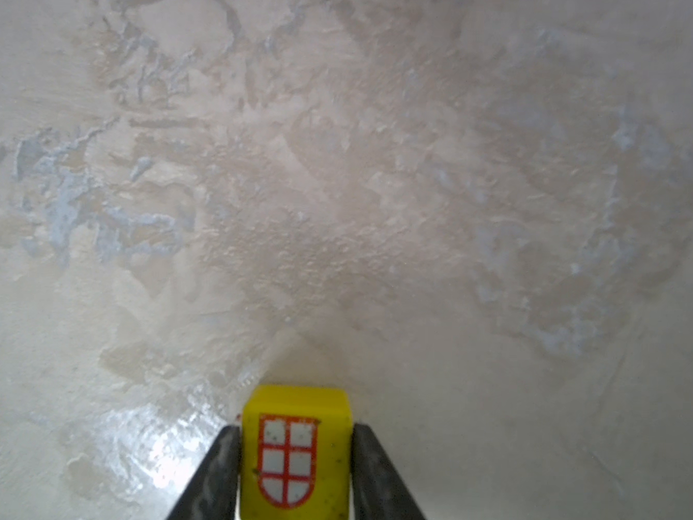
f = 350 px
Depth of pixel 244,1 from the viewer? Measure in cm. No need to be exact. 11cm
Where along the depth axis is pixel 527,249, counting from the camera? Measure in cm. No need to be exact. 12cm
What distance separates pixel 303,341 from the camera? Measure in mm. 112mm
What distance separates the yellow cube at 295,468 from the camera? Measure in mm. 88mm
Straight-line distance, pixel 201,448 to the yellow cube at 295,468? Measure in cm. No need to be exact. 4cm
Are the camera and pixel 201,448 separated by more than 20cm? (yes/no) no
